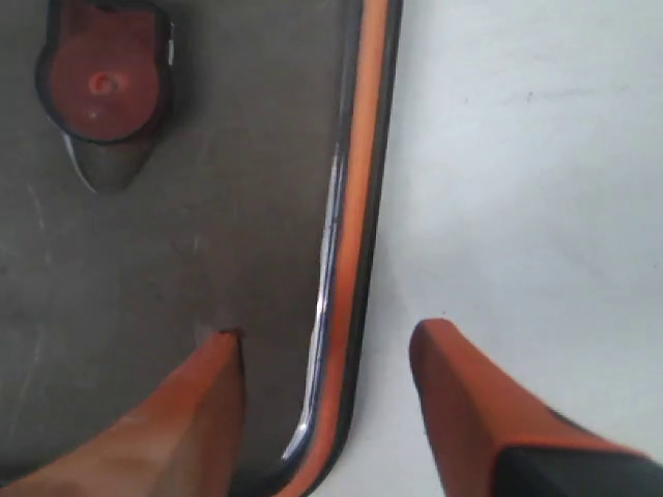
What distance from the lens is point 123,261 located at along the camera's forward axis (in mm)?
153

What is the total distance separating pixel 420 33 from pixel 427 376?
0.324 feet

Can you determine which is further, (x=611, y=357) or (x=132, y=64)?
(x=611, y=357)

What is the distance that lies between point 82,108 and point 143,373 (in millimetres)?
80

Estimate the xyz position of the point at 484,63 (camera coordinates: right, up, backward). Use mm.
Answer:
(47, 50, -155)

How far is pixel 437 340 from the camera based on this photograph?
10.7cm

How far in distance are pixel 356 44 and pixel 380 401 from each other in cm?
11.2

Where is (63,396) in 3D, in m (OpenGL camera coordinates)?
(-0.080, -0.051, -0.155)

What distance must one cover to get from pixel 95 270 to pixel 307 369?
0.07 meters

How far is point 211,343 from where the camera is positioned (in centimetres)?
10.7

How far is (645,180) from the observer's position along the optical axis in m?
0.17

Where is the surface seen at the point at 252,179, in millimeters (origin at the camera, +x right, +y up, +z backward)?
(-23, 14, -153)

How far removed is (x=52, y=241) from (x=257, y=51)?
81 mm

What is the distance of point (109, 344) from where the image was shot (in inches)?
6.10

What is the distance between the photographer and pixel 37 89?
14.1 centimetres

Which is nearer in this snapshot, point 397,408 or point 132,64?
point 132,64

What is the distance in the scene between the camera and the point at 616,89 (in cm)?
16.0

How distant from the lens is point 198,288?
0.511 ft

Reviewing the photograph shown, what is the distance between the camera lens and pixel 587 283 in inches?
6.59

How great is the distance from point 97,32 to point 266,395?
116mm
